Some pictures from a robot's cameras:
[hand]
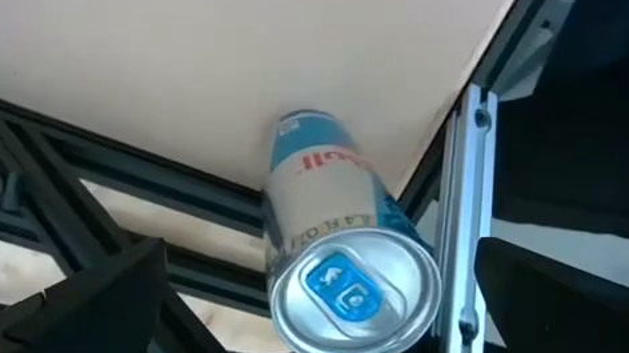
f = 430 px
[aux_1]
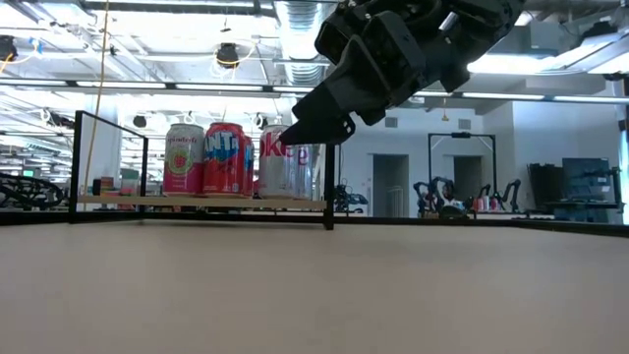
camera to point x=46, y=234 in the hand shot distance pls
About 6 inches

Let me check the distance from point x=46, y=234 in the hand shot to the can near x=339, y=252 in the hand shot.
About 5 inches

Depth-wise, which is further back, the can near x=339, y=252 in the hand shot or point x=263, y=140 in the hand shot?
Point x=263, y=140 in the hand shot

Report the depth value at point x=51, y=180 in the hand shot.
About 7 inches

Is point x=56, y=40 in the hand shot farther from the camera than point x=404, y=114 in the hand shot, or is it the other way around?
Point x=404, y=114 in the hand shot

